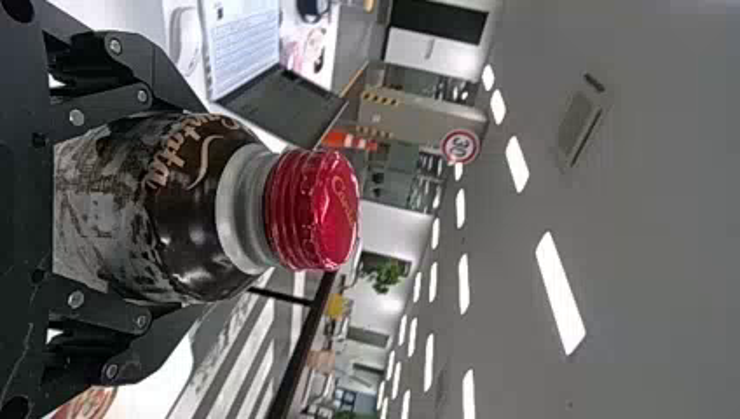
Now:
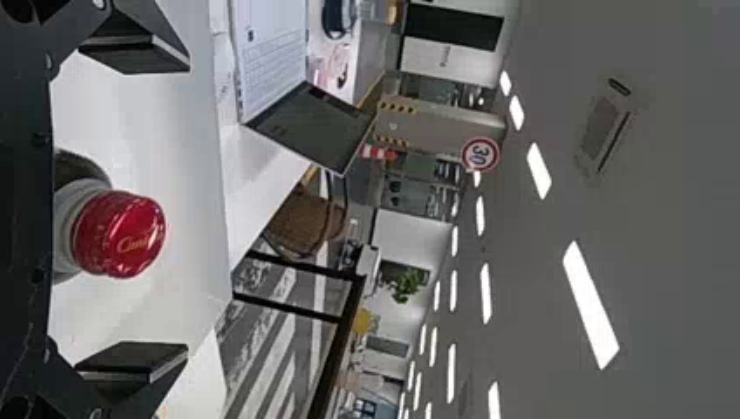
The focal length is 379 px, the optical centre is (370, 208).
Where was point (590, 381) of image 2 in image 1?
[559, 368]
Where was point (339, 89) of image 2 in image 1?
[315, 74]
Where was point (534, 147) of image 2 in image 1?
[514, 140]
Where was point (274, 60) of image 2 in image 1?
[246, 39]
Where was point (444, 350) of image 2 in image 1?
[422, 340]
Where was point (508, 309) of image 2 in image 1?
[485, 300]
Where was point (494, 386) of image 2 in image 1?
[469, 374]
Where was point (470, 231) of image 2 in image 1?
[450, 223]
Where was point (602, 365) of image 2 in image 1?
[569, 351]
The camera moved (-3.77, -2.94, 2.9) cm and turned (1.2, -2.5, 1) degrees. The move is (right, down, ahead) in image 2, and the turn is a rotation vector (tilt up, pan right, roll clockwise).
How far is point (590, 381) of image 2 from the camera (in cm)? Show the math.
Match in image 1: (559, 368)
Lens distortion: small
Without the rotation = (559, 368) rotated by (-1.2, 2.5, -1) degrees = (585, 378)
Disparity in x = 585 - 590 = -5 px, too small to triangulate
Estimated depth ≈ 294.0 cm
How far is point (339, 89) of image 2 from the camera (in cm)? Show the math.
Match in image 1: (315, 74)
Lens distortion: small
Without the rotation = (315, 74) rotated by (-1.2, 2.5, -1) degrees = (330, 84)
Disparity in x = 330 - 339 = -9 px, too small to triangulate
Estimated depth ≈ 149.8 cm
